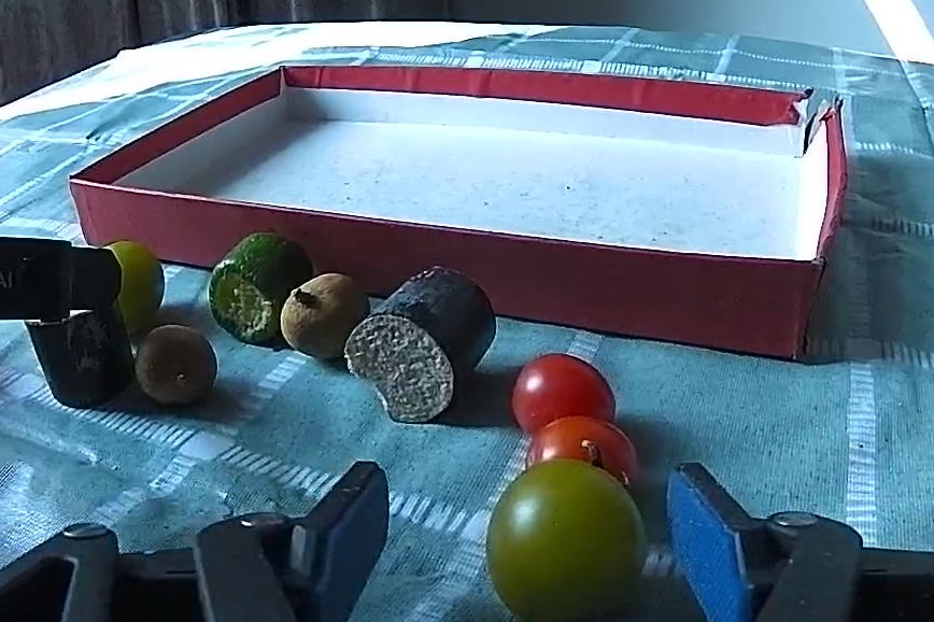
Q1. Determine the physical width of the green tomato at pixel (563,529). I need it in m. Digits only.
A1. 0.03

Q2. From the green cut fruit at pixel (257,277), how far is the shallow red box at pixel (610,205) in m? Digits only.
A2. 0.16

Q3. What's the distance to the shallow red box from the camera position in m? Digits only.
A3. 0.36

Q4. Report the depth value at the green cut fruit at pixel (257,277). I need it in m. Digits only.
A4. 0.26

